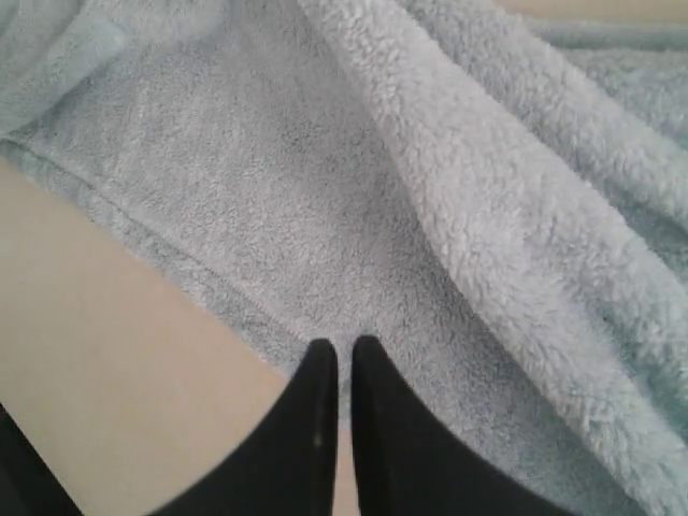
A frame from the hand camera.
- L/R of the towel at (414, 235) w.r.t. gripper: Right
- axial distance tip to the towel at (414, 235): 0.093 m
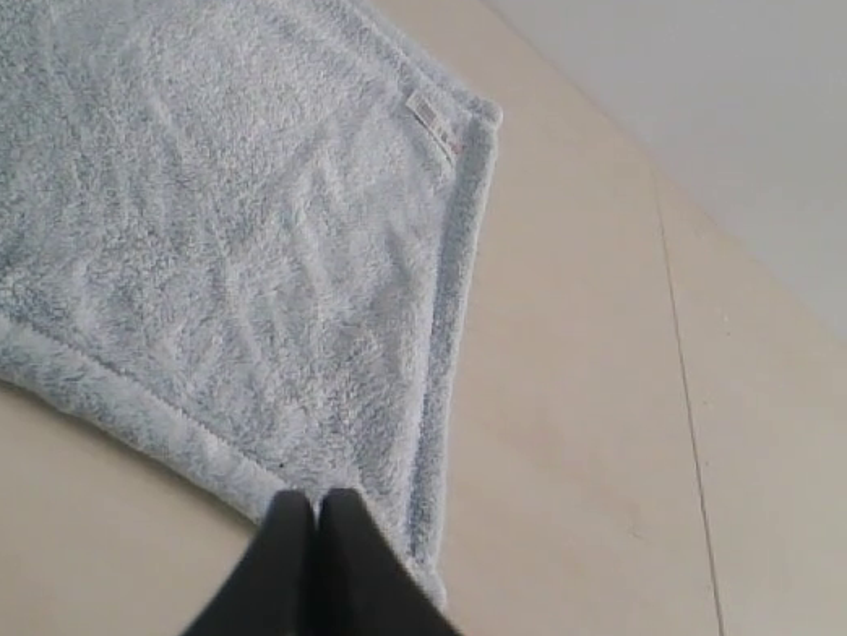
- L/R of the towel at (177, 206) w.r.t. gripper: Left
- axial distance tip to the towel at (177, 206): 0.212 m
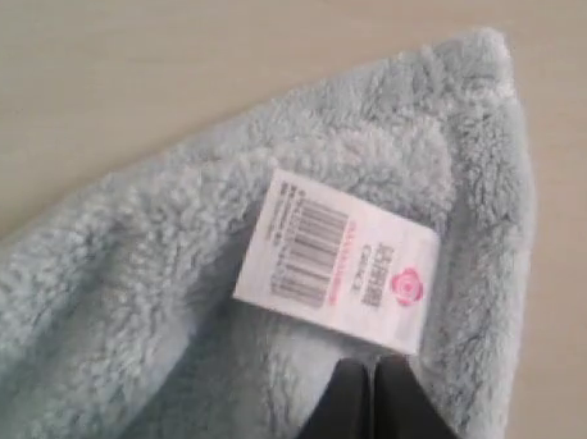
- L/R of the towel at (413, 131) w.r.t. gripper: Right
- axial distance tip to the towel at (413, 131): 0.054 m
